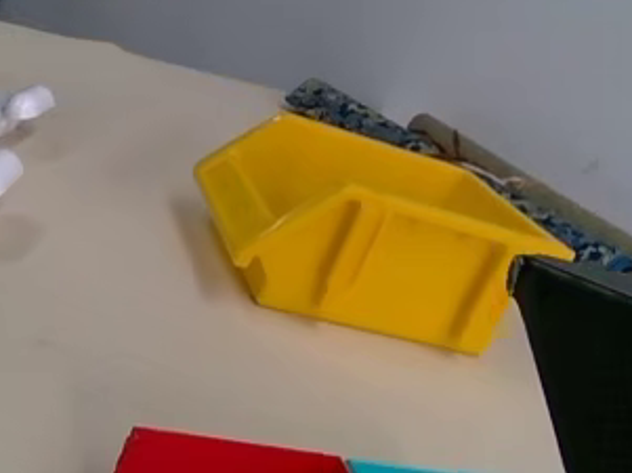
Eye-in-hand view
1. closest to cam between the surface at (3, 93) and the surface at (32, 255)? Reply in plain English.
That's the surface at (32, 255).
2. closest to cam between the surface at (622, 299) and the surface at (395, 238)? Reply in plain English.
That's the surface at (622, 299).
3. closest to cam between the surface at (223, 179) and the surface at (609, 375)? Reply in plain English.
That's the surface at (609, 375).
